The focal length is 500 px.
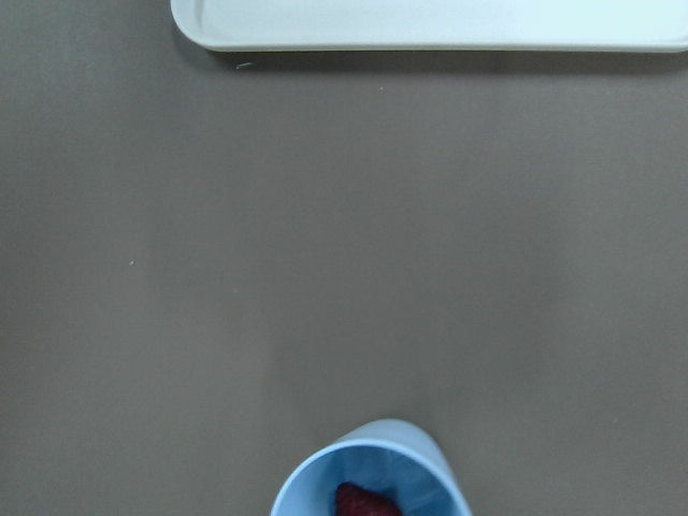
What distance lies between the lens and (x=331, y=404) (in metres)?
0.267

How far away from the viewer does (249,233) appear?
0.933ft

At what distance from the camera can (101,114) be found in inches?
12.17

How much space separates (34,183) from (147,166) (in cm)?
7.8

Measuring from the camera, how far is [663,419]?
0.238 meters

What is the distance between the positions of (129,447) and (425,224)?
21.0 cm

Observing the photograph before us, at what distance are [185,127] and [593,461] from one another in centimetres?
28.6

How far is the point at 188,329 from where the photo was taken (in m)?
0.285

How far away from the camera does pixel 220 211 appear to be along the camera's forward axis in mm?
289

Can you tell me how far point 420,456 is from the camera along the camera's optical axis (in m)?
0.190

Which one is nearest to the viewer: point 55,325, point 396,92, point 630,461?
point 630,461

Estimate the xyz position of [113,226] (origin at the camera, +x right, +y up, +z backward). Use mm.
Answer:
(-140, 18, -300)

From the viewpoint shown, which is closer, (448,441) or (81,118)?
(448,441)

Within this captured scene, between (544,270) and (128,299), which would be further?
(128,299)

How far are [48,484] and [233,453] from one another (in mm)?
118

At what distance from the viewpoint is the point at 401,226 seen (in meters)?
0.269

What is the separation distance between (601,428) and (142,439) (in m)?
0.245

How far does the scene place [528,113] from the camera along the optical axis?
263 mm

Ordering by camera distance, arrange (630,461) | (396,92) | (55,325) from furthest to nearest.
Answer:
(55,325)
(396,92)
(630,461)

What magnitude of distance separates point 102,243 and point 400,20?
0.714ft

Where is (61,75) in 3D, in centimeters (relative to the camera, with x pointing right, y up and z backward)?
(-18.1, 11.6, -31.7)

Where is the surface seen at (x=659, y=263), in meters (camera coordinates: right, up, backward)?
(0.155, -0.004, -0.245)

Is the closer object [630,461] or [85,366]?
[630,461]
